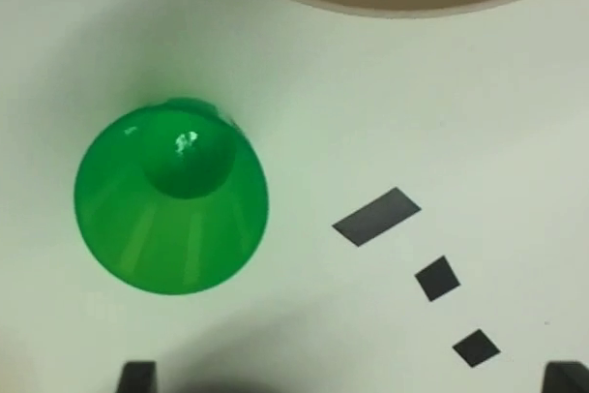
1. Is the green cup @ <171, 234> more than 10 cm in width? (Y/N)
N
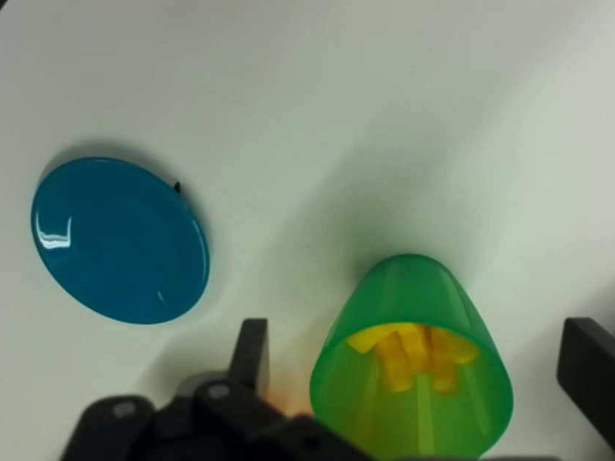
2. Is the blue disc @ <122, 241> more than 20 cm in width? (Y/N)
N
